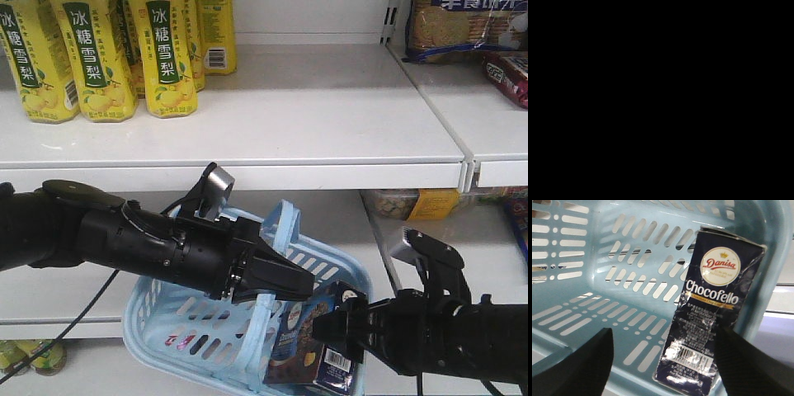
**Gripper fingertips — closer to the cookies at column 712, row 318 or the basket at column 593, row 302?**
cookies

